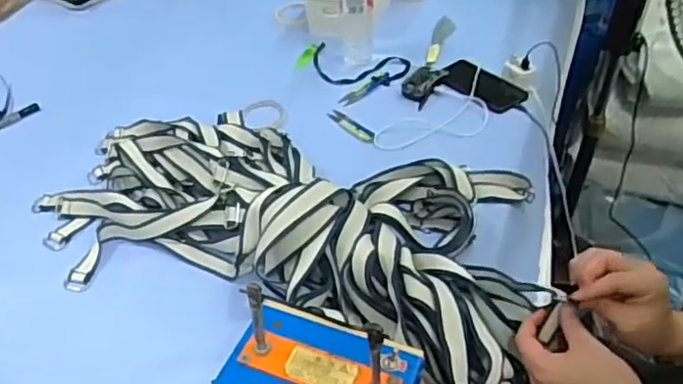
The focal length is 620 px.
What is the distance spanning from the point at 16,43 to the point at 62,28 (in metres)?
0.12

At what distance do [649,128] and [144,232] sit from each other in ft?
5.40

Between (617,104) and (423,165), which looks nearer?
(423,165)

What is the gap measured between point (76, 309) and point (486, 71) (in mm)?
855

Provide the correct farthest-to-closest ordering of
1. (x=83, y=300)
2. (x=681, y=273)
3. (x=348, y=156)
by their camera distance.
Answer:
(x=681, y=273)
(x=348, y=156)
(x=83, y=300)

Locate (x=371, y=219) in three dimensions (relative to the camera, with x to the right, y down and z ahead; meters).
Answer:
(0.036, 0.036, 0.790)

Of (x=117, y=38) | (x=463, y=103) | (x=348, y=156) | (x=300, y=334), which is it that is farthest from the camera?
(x=117, y=38)

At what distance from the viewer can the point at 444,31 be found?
4.438 ft

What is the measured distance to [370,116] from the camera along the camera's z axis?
1.13 metres

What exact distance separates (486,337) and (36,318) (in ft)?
1.93

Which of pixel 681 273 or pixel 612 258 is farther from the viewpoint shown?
pixel 681 273

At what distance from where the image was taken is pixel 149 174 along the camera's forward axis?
94.9 centimetres

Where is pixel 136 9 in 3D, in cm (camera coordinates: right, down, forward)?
(-51.6, -45.9, 155.6)

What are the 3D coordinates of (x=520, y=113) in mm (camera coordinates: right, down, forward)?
(302, -132, 1121)

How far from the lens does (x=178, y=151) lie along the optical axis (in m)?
0.98

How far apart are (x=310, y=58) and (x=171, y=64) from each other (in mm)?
460

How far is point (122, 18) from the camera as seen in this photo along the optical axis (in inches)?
60.62

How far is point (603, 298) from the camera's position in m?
0.69

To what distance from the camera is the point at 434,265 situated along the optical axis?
2.511 feet

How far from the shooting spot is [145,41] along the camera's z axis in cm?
155.6

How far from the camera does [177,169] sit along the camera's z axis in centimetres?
97.0

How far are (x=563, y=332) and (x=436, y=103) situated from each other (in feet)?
1.91

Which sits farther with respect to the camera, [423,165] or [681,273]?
[681,273]
